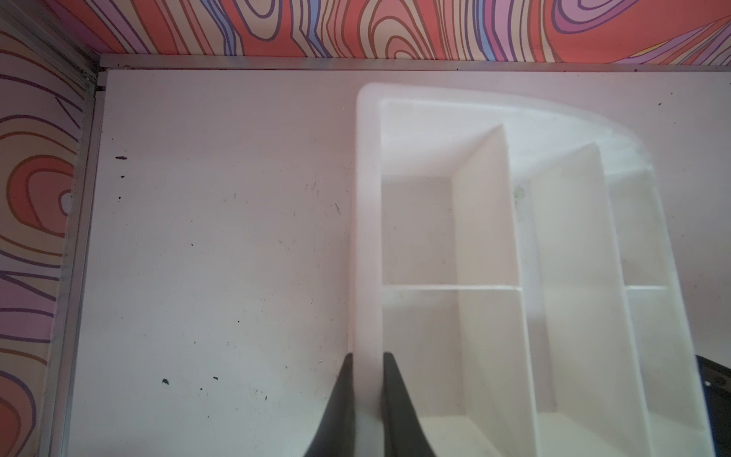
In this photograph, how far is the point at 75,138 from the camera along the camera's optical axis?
0.373 meters

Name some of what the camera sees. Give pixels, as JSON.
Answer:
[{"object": "organizer", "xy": [368, 178]}]

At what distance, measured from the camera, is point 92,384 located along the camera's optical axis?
0.285 m

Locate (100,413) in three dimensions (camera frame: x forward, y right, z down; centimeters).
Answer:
(28.1, -29.4, 19.5)

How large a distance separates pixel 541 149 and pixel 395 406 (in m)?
0.172

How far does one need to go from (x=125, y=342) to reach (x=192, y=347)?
0.075 m

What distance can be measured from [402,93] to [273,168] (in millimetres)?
276

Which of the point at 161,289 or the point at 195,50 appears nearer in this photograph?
the point at 161,289

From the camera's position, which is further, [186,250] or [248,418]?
[186,250]

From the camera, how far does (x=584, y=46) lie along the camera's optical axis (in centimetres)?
44.8

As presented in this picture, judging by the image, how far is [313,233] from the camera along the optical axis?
1.131 feet

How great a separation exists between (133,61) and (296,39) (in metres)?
0.245

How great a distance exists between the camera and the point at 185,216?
331mm

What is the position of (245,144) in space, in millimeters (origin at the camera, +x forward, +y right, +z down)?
(359, -170, -105)

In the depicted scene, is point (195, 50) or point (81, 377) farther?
point (195, 50)

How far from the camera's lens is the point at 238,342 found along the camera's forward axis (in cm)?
30.8

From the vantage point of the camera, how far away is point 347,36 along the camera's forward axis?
39.3 centimetres

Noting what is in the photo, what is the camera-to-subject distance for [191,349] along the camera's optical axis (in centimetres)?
30.2
